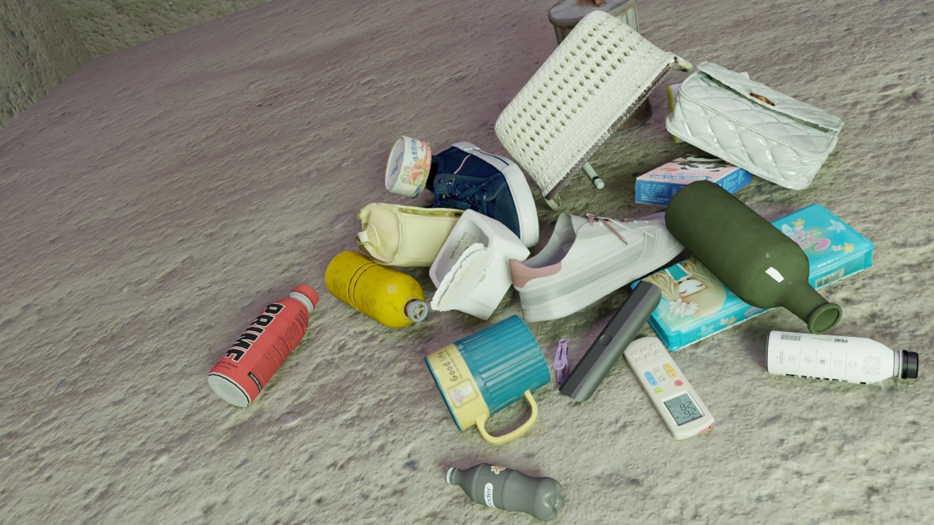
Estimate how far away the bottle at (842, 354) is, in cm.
59.1
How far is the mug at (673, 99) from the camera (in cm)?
94.4
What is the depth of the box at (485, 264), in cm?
77.3
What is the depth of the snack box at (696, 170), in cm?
82.1
